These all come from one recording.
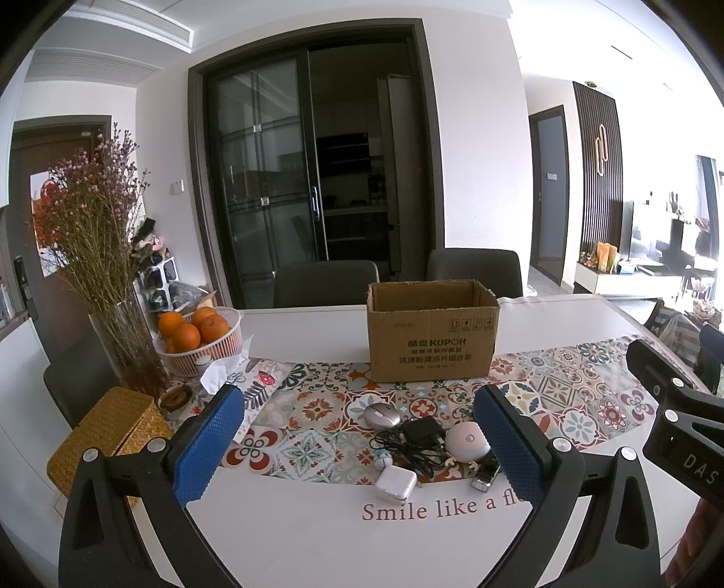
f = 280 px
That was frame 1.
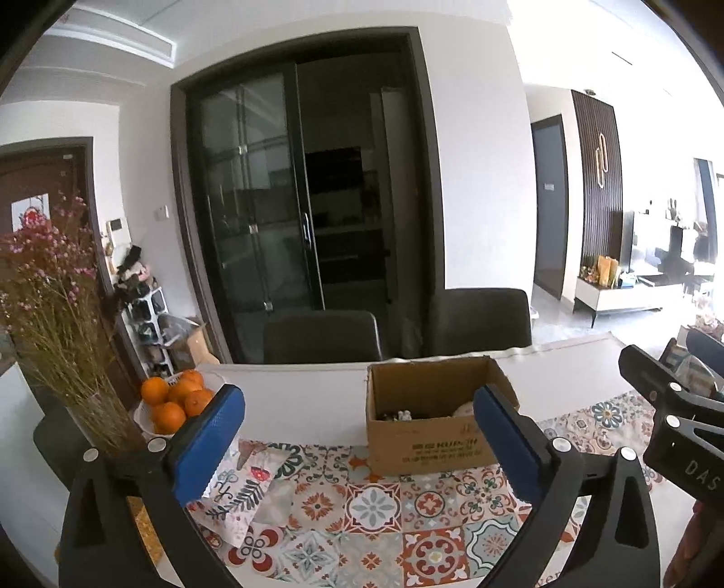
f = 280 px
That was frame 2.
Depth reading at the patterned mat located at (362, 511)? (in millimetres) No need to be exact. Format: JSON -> {"result_mm": 360}
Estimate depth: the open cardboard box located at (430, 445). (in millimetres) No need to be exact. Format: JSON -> {"result_mm": 371}
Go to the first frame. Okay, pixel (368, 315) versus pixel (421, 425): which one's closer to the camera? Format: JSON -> {"result": "pixel (421, 425)"}
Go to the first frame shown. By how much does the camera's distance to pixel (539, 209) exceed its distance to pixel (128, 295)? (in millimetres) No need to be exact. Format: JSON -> {"result_mm": 2598}
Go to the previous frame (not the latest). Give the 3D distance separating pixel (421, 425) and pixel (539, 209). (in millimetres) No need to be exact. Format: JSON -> {"result_mm": 3810}
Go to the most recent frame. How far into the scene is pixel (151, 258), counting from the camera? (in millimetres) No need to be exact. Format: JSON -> {"result_mm": 1530}
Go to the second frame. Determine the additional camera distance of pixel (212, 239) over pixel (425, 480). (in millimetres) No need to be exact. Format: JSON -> {"result_mm": 1175}
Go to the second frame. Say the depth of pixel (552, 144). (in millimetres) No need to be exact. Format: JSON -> {"result_mm": 2190}
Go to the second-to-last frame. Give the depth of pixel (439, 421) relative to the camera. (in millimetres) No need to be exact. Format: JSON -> {"result_mm": 412}
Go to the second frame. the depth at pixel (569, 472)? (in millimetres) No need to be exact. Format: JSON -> {"result_mm": 51}
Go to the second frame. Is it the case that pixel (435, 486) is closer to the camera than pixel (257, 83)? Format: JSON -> {"result": true}
